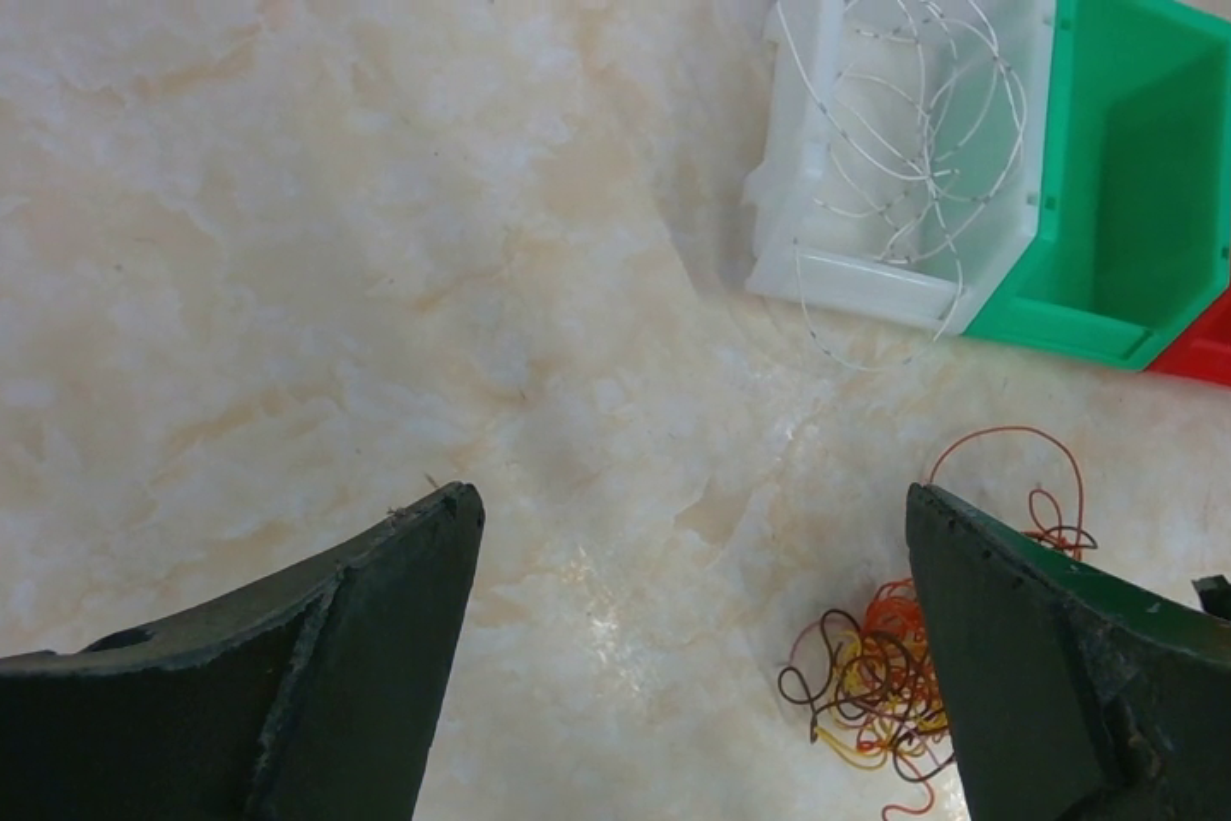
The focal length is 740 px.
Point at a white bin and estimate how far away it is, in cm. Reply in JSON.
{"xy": [877, 226], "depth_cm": 40.2}
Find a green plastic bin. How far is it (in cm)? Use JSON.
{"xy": [1124, 269], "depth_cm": 42.4}
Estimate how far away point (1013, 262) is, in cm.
35.1
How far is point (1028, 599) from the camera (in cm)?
9.6
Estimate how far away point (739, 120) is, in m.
0.383
